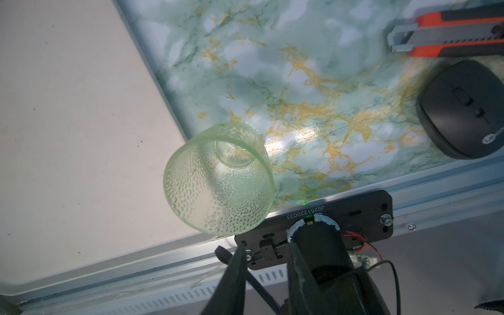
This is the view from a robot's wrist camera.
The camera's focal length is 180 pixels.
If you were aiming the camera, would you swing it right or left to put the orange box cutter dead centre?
right
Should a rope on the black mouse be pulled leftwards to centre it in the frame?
yes
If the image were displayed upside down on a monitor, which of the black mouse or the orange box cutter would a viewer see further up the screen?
the black mouse
